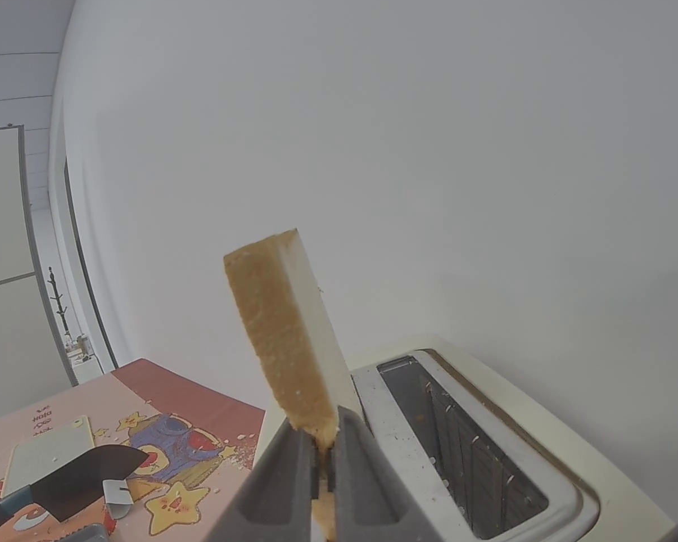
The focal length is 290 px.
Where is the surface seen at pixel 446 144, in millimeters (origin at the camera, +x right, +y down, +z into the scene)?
(79, -92, 197)

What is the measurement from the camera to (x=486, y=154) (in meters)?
0.183

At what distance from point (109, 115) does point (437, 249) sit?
0.938 m

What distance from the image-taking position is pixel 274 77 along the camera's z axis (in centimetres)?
26.9

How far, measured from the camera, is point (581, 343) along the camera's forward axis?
17.2 cm

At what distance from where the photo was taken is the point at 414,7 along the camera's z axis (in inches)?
6.82

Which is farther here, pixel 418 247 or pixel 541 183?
pixel 418 247

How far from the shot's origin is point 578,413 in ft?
0.599

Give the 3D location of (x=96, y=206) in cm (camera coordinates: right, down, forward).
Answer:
(-92.0, -24.0, 88.8)

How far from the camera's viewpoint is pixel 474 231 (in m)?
0.203

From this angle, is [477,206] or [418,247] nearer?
[477,206]

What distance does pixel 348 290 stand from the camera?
28.7 cm

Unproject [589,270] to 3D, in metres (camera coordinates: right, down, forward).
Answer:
(0.167, 0.001, 0.160)

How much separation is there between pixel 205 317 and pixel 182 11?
0.532 meters

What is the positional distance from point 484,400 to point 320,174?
0.227 m

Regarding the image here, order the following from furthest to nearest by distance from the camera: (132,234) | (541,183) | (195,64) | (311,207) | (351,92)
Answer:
(132,234) → (195,64) → (311,207) → (351,92) → (541,183)

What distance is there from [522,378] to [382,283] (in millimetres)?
143

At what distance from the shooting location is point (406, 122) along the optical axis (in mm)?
209

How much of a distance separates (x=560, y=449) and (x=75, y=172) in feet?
6.201

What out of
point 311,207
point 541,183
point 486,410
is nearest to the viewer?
point 486,410

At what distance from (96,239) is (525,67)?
1.428 m

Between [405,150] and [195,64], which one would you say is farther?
[195,64]

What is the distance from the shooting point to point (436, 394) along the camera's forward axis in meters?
0.158
